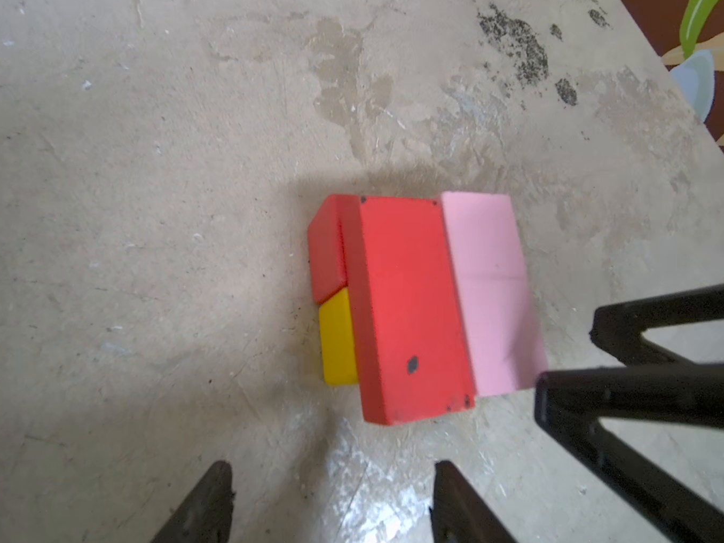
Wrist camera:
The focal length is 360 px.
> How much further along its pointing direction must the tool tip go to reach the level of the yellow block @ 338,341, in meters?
0.037 m.
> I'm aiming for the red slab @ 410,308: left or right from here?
Right.
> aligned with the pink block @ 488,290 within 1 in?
Nope.
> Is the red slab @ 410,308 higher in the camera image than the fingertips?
Yep.
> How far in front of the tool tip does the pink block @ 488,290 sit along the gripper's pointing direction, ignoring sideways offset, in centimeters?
3.7 cm.
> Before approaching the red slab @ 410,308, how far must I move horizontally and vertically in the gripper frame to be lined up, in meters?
Right: 0.023 m and up: 0.035 m.
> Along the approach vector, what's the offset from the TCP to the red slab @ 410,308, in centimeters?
2.6 cm.
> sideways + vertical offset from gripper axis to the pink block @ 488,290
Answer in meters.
Right: 0.050 m and up: 0.035 m.
